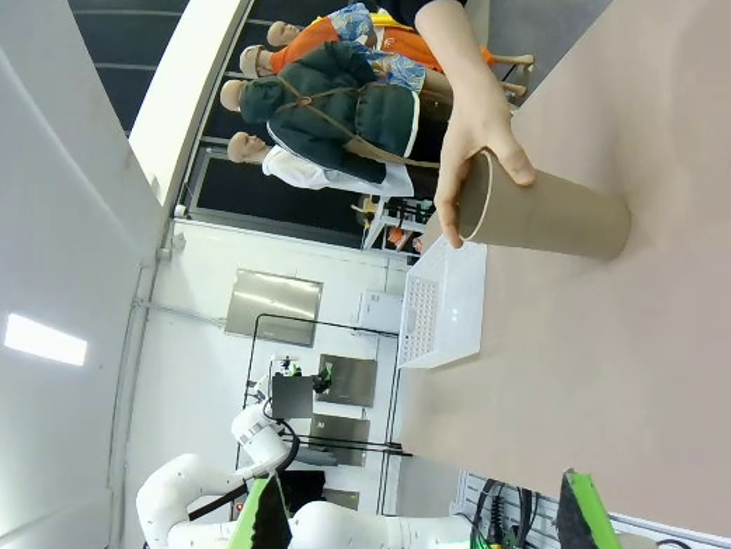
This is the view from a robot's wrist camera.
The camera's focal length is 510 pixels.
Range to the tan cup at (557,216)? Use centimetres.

roughly 44.7 centimetres

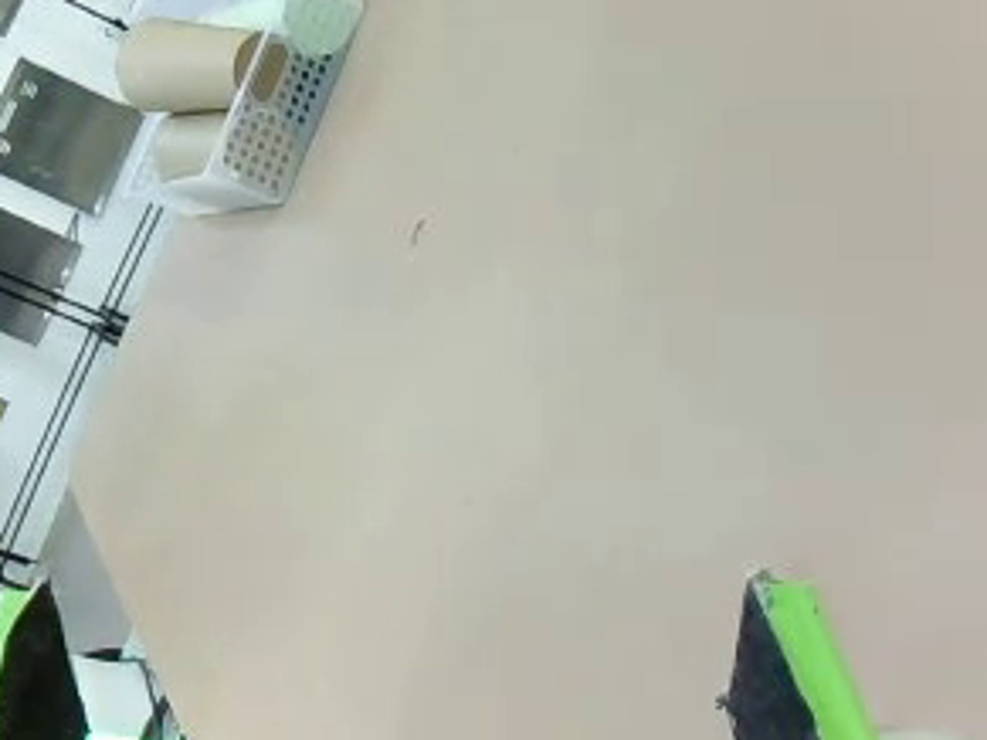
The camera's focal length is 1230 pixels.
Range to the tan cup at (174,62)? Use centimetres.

roughly 101.1 centimetres

